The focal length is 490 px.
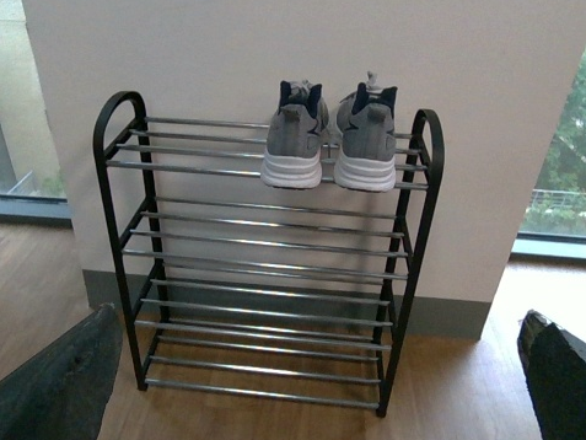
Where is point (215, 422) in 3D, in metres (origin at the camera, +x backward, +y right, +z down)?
(-0.903, -0.144, 0.375)

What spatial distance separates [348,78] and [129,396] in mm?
722

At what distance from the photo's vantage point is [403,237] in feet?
2.777

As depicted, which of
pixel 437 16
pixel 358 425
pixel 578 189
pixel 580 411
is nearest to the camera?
pixel 580 411

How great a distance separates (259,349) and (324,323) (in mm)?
157

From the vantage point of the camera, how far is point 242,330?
1.058m

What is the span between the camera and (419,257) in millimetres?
724

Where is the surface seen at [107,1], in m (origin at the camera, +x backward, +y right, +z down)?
(-0.748, -0.289, -0.340)

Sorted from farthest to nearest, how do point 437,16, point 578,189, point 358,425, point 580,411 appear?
point 578,189 → point 358,425 → point 437,16 → point 580,411

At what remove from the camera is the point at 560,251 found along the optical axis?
141.8 centimetres

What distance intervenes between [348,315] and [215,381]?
0.307 meters

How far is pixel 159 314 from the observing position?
106.1cm

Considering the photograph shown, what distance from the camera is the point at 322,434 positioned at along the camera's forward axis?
892 mm

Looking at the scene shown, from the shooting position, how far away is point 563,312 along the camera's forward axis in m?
1.231

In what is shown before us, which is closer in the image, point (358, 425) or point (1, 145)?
point (358, 425)

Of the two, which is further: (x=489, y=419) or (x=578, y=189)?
(x=578, y=189)

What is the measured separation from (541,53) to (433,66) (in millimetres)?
158

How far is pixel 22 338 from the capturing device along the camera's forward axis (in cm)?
108.2

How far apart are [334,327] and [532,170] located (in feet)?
1.643

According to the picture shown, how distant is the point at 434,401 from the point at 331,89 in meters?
0.633

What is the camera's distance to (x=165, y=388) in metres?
0.961

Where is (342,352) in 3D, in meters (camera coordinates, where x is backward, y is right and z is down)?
(-1.046, 0.104, 0.280)

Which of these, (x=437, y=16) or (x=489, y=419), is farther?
(x=489, y=419)
